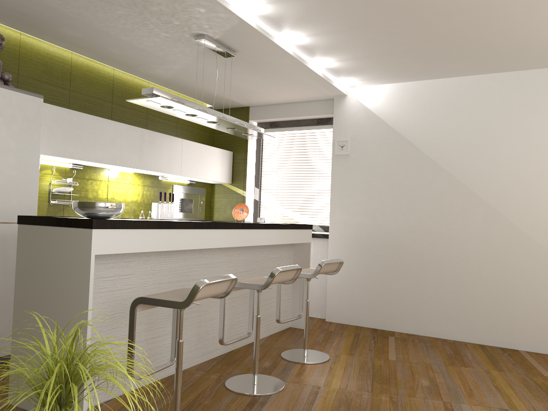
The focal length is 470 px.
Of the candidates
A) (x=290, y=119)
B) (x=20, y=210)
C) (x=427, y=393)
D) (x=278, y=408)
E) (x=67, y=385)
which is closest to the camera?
(x=67, y=385)

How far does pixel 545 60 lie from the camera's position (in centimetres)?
442

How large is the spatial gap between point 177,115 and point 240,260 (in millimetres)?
1380

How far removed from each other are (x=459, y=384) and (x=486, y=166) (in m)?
2.30

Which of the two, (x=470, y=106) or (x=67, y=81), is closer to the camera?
(x=67, y=81)

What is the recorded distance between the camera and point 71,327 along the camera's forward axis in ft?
8.61

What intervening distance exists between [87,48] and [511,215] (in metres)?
4.36

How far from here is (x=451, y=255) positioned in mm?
4954

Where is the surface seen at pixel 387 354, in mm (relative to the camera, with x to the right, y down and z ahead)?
(1027, 1342, 4288)

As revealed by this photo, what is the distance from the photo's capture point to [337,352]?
14.0 feet

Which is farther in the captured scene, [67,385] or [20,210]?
[20,210]

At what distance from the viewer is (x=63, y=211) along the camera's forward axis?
4513 mm

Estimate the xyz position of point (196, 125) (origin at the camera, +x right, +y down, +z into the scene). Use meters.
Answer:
(-1.02, -1.06, 6.26)

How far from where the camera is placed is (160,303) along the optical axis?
243 centimetres

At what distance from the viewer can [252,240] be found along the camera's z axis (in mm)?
4071

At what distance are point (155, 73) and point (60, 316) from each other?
10.2 feet

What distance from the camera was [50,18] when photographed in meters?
3.70

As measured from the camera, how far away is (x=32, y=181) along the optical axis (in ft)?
12.2

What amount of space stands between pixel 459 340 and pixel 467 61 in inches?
110

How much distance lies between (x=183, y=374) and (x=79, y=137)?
2.27 m

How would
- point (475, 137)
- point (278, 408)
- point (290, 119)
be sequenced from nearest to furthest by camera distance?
point (278, 408), point (475, 137), point (290, 119)

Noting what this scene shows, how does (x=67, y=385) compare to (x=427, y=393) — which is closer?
(x=67, y=385)

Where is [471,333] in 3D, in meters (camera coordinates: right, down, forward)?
(2.01, 1.30, 4.83)
